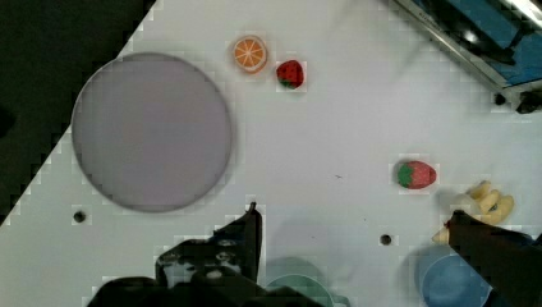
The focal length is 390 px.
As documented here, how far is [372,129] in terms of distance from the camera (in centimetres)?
60.9

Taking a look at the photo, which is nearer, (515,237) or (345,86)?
(515,237)

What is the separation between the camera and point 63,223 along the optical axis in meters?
0.598

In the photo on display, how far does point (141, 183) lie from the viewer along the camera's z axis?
1.926 ft

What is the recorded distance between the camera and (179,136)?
23.08 inches

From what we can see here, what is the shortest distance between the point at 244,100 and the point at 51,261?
1.253ft

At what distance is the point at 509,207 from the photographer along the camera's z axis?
1.931ft

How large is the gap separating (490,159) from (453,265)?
172mm

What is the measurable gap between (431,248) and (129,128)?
485 mm

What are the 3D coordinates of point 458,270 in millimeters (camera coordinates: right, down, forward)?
(274, 181, 591)

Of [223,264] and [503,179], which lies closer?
[223,264]

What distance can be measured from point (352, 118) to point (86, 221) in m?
0.434

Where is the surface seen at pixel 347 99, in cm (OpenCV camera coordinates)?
(11.1, -7.8, 61.3)

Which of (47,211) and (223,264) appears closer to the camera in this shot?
(223,264)

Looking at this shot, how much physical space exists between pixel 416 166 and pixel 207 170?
12.41 inches

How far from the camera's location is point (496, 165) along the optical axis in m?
0.606

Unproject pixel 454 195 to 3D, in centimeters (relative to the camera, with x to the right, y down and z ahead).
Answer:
(27.1, 6.9, 59.8)

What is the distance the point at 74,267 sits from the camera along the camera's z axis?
600 mm

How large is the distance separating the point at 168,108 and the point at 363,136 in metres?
0.299

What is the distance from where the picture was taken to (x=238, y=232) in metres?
0.130

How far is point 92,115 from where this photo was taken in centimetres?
57.5
